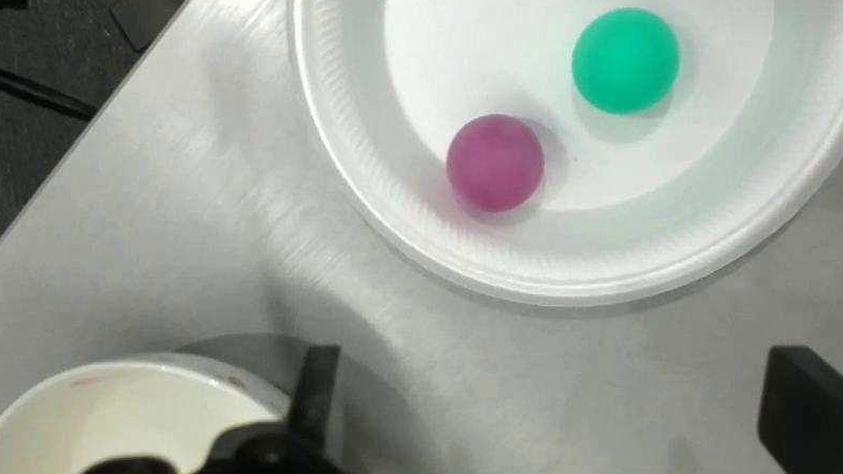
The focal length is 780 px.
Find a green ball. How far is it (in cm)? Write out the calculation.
Position in the image: (624, 62)
Edge pixels: (572, 61), (679, 61)
Apparent size = 679 - 572 = 107 px
Real size ~ 3.9 cm
Depth = focal length * real size / apparent size = 780 * 3.9 / 107 = 28.4 cm
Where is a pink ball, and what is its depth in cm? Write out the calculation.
Position in the image: (496, 164)
Edge pixels: (445, 164), (544, 164)
Apparent size = 544 - 445 = 99 px
Real size ~ 4.0 cm
Depth = focal length * real size / apparent size = 780 * 4.0 / 99 = 31.5 cm
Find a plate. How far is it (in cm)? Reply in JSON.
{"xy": [500, 27], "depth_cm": 32.4}
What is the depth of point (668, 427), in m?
0.355
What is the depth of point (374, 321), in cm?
36.8
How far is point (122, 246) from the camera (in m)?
0.382
